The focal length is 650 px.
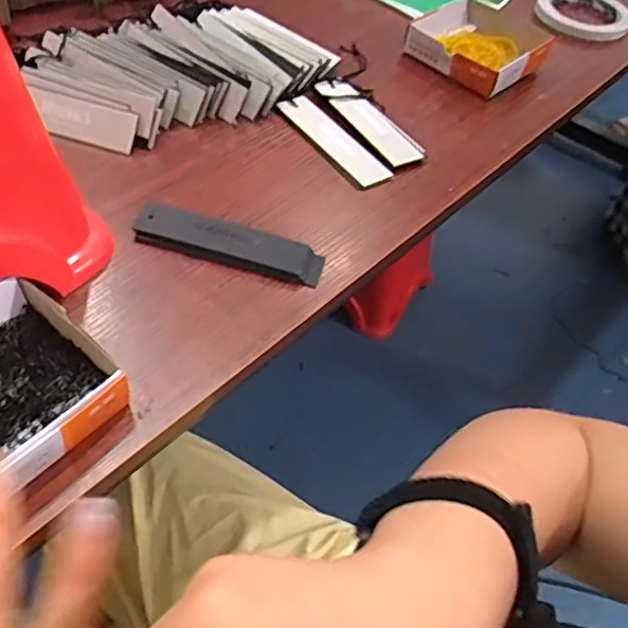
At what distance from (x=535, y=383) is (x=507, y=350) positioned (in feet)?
0.319

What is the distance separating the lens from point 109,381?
0.353m

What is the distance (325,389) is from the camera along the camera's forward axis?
4.602 ft

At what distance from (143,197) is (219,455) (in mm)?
257

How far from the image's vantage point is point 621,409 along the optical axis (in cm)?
153.3

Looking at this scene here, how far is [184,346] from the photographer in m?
0.415

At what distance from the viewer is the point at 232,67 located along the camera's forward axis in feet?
1.895

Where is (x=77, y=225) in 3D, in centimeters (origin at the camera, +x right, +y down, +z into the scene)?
(-16.0, -6.0, 42.8)

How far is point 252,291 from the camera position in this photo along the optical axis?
446mm

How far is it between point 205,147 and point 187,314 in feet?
0.609

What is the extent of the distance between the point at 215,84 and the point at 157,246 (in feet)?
0.600

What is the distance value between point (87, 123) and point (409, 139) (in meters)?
0.274

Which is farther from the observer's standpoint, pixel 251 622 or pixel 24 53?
pixel 24 53

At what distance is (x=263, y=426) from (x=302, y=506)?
33.34 inches

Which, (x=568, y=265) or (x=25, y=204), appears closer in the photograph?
(x=25, y=204)

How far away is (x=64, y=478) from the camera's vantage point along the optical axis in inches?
13.24

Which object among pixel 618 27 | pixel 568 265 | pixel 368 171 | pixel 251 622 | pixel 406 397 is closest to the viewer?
pixel 251 622

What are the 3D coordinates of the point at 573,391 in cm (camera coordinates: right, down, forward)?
(57.9, 17.5, 152.0)

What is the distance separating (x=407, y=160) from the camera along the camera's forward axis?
0.563 m

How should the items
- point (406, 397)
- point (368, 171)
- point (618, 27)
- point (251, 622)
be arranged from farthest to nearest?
point (406, 397)
point (618, 27)
point (368, 171)
point (251, 622)

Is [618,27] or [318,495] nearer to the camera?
[618,27]

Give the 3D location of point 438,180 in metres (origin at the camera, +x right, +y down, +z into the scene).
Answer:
(0.102, -0.111, 0.556)

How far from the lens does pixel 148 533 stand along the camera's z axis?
539 millimetres
